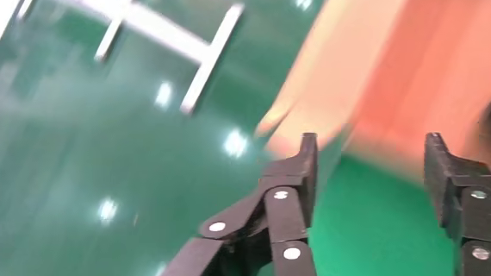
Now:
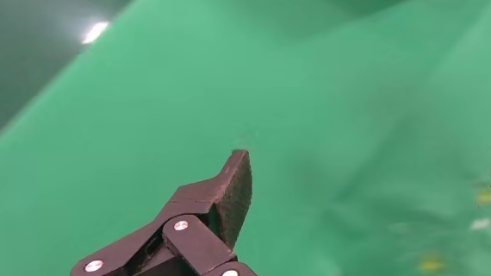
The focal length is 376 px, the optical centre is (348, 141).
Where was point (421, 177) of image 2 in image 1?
out of view
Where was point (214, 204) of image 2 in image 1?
on the gripper
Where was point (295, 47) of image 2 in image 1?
out of view
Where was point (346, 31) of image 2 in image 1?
out of view
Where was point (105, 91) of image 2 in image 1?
out of view
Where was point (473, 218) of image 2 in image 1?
out of view
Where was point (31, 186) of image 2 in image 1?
out of view
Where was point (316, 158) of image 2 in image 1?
out of view
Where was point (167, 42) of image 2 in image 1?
out of view
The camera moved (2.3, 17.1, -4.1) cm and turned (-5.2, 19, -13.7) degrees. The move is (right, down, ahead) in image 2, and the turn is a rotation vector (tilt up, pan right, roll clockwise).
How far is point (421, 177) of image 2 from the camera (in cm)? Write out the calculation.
Match in image 1: out of view, so can't triangulate
Depth by eye ≈ 27.8 cm
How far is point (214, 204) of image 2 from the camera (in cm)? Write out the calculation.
Match in image 1: it moves with the camera, so can't triangulate
Depth by eye ≈ 11.6 cm
